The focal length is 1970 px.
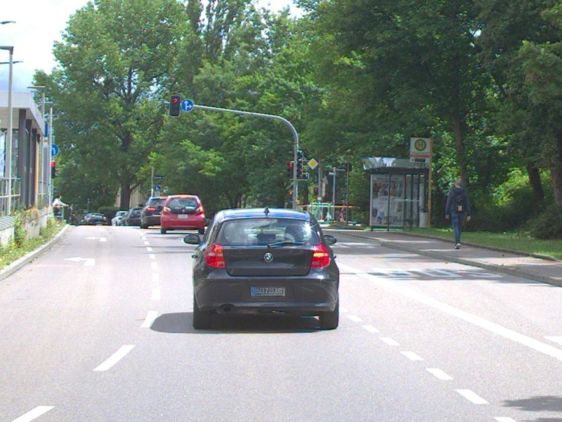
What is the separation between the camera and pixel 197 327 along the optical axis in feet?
78.2

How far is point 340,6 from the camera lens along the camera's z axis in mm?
71795

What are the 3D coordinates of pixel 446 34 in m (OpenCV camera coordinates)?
(5.66, -6.01, 67.45)

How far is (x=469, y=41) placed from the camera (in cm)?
6966

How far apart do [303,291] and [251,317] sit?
2.36ft

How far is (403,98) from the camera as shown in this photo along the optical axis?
71.0 m

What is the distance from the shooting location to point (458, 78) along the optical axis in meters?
69.8

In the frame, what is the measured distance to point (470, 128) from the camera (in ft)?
231

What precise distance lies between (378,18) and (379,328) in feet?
152

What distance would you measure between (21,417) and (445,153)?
2316 inches

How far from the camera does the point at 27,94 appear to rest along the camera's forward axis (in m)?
52.2

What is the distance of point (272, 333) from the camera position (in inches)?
895

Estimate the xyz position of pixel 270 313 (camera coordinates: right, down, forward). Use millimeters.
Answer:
(-109, 1131, 22027)

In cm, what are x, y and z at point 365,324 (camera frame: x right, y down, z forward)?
(104, 139, 2435)

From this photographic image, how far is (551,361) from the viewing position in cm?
1904
